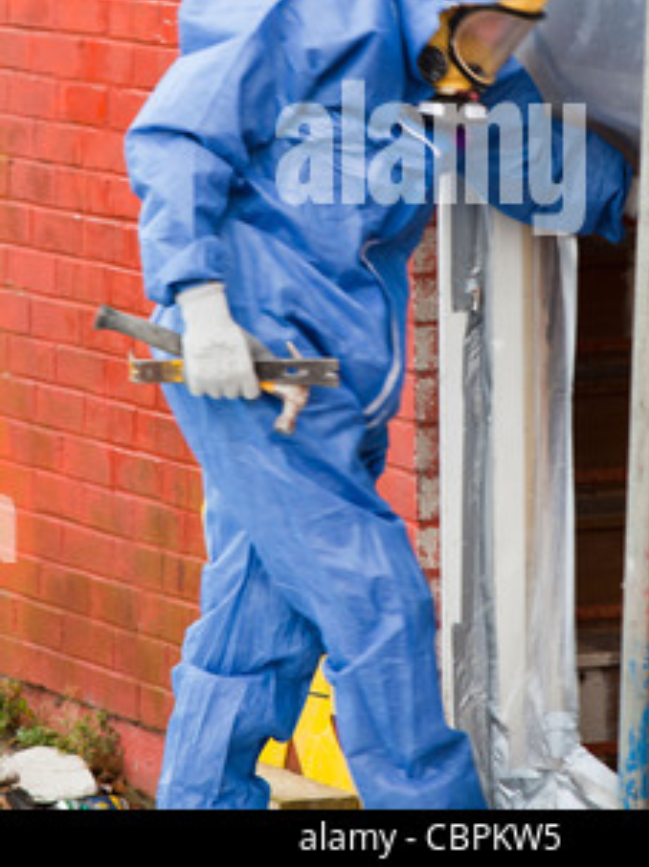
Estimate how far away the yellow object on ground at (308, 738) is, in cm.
1218.9
